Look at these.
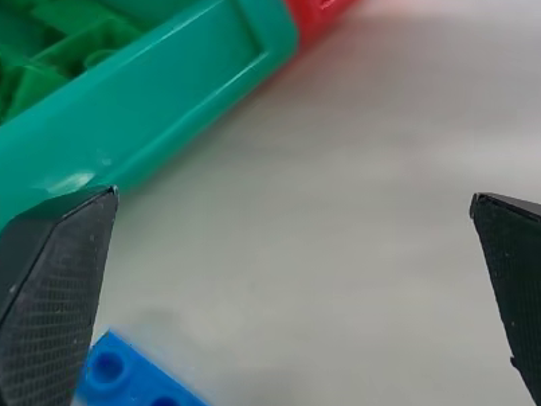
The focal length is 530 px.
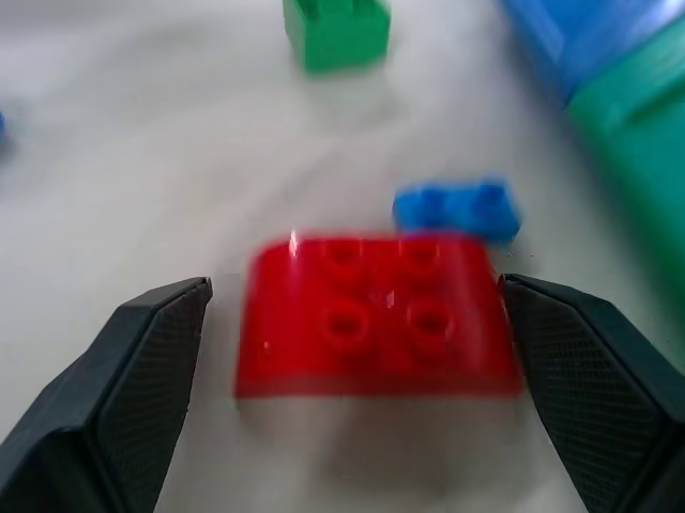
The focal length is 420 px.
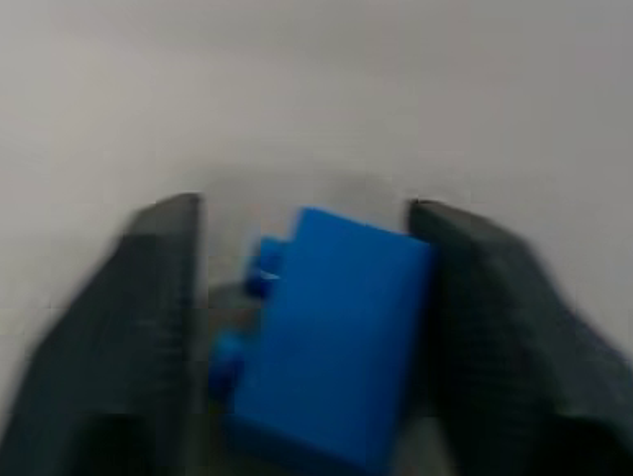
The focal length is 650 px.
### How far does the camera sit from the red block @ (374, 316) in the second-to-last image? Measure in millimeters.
84

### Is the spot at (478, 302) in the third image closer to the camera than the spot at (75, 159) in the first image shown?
Yes.

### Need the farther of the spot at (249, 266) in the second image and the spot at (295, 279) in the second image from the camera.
spot at (249, 266) in the second image

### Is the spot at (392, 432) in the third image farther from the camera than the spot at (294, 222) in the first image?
No.

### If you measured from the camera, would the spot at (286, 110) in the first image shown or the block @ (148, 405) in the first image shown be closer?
block @ (148, 405) in the first image shown

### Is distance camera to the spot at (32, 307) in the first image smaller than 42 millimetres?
No.

